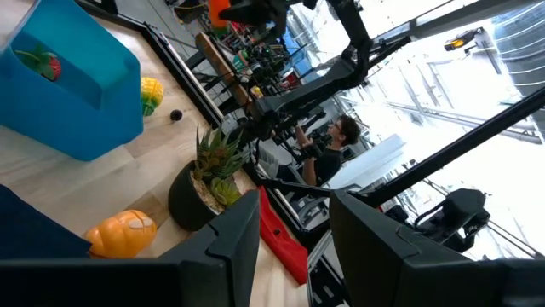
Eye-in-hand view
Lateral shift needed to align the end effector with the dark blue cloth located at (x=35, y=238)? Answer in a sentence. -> Measured sideways from the fingers, the position of the dark blue cloth located at (x=35, y=238) is 19 centimetres to the left.
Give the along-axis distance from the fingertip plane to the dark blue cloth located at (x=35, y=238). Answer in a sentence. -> The forward offset of the dark blue cloth located at (x=35, y=238) from the gripper's fingertips along the gripper's axis is 7 centimetres.
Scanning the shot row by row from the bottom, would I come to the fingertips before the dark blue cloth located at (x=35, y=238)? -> No.
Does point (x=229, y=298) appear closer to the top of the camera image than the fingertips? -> No.
